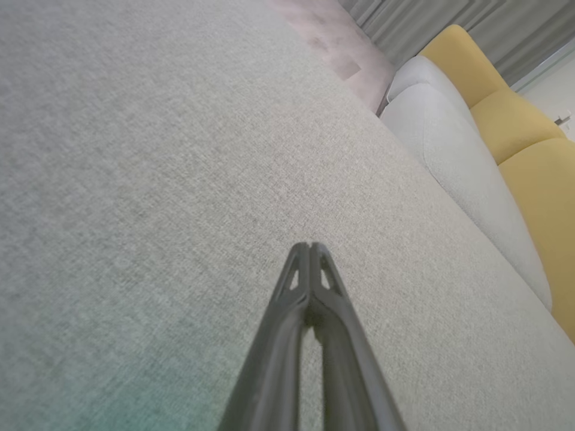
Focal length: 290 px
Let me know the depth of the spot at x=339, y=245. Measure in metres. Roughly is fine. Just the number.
0.18
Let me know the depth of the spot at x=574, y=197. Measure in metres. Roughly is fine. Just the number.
0.92
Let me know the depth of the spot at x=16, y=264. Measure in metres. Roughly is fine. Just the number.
0.09
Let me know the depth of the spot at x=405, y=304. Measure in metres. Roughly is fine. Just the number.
0.18
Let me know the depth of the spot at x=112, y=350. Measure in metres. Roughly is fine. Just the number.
0.10
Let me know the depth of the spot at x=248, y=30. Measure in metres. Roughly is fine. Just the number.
0.27
